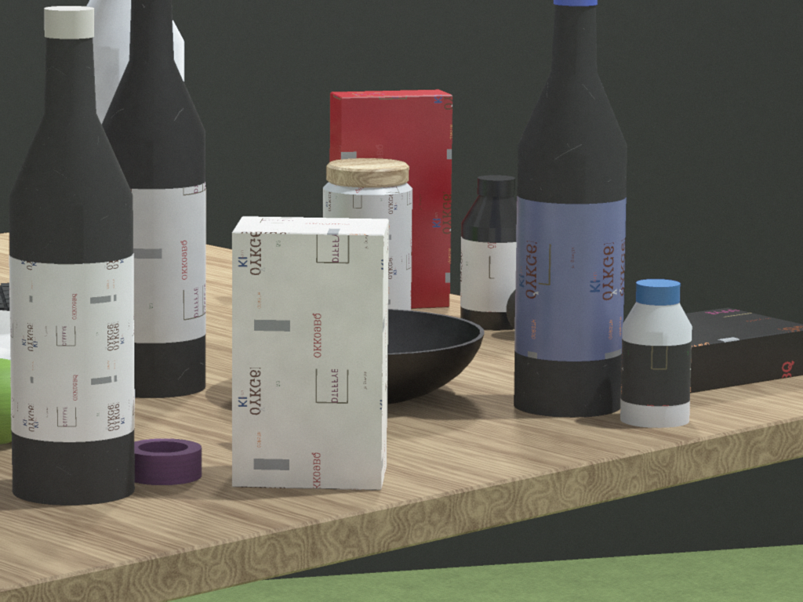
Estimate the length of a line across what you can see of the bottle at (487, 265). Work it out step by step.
Real size ≈ 12.2 cm
Endpoints: (487, 329), (489, 175)
Size in the image = √((489 - 487)² + (329 - 175)²) = 154 px
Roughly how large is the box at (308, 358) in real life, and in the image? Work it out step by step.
Real size ≈ 17.0 cm
Endpoints: (308, 488), (310, 218)
Size in the image = √((310 - 308)² + (488 - 218)²) = 270 px
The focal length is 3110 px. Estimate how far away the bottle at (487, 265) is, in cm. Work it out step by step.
Distance = focal length × real size / size in the image = 3110 × 12.2 / 154 = 246.4 cm
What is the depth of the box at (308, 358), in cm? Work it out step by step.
Distance = focal length × real size / size in the image = 3110 × 17.0 / 270 = 195.8 cm
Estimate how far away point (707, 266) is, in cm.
501.1
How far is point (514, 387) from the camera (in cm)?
219.4
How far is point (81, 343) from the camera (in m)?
1.889
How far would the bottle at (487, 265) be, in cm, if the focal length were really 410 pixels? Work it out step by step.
Distance = focal length × real size / size in the image = 410 × 12.2 / 154 = 32.5 cm
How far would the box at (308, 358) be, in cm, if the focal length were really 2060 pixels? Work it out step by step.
Distance = focal length × real size / size in the image = 2060 × 17.0 / 270 = 129.7 cm
